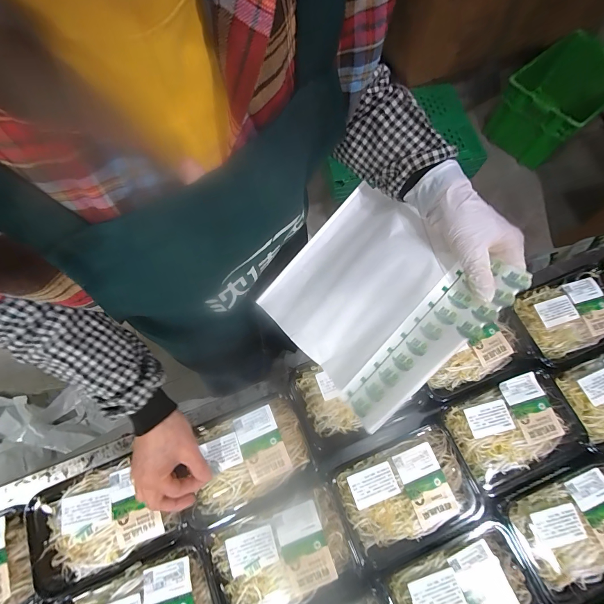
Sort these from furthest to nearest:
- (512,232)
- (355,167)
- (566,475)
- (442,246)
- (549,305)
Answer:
1. (549,305)
2. (566,475)
3. (355,167)
4. (442,246)
5. (512,232)

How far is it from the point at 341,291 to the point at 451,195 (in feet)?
0.507

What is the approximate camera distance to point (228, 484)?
0.421m

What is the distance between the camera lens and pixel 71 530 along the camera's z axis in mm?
397

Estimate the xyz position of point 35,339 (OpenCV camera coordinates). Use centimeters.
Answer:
(-26.4, 3.7, 31.5)

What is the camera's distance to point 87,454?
19.38 inches

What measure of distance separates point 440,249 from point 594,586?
0.468 m

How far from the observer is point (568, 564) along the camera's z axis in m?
0.401

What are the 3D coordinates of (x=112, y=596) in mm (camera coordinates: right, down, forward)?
(-227, 353, 381)

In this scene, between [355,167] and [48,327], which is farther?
[355,167]

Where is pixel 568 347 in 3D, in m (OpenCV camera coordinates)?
(0.413, 0.070, 0.491)

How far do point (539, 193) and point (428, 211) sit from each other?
168.5 cm

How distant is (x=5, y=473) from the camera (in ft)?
3.793

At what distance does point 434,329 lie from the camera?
12.59 inches

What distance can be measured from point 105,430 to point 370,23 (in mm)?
1456

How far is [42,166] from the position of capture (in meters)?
0.151

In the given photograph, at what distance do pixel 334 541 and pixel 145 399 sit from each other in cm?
29.5

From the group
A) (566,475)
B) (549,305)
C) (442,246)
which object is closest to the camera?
(442,246)

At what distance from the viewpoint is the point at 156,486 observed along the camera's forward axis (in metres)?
0.358

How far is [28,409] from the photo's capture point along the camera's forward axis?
126.9 cm

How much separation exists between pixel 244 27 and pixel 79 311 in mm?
320

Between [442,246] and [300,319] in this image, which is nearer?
[442,246]

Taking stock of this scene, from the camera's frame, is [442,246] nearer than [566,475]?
Yes
